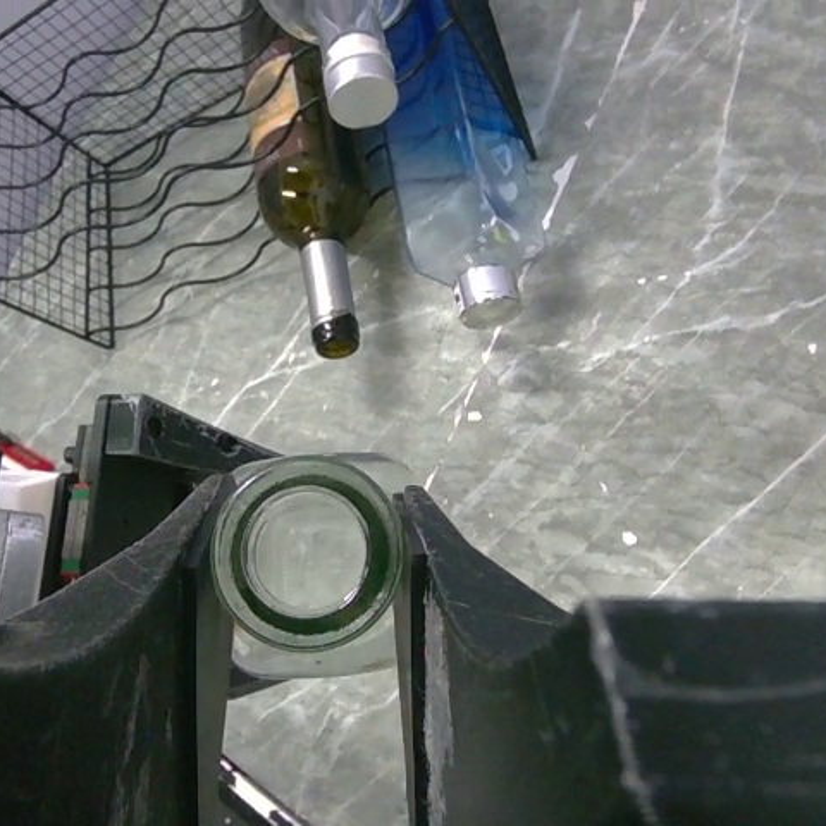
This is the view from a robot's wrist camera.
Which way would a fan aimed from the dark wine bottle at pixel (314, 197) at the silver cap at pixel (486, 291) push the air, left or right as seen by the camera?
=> right
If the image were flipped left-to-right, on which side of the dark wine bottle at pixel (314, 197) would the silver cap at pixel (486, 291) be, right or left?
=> left
